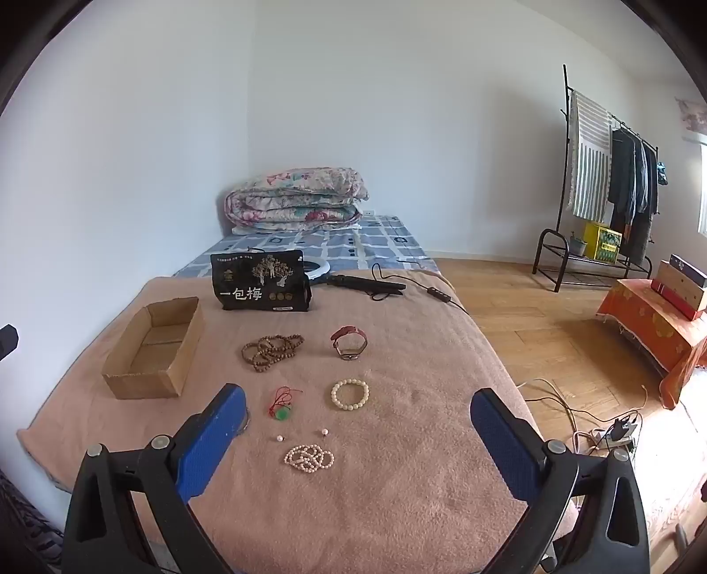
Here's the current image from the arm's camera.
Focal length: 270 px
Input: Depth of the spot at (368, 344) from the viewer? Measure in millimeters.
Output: About 523 millimeters.
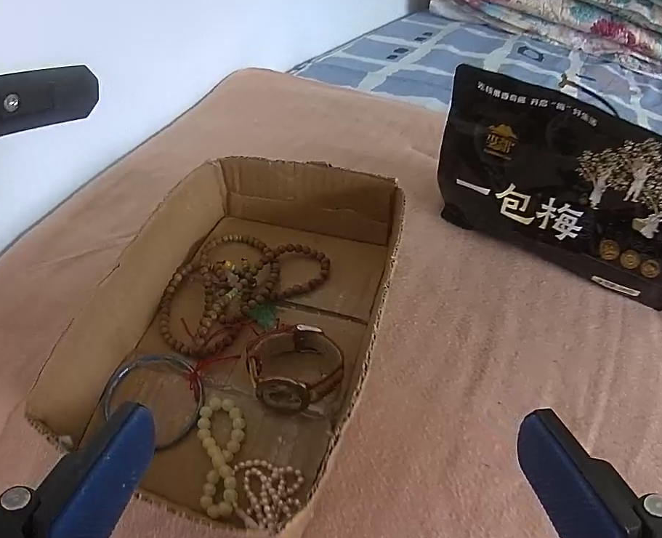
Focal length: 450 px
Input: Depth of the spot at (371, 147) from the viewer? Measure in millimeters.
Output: About 490 millimeters.
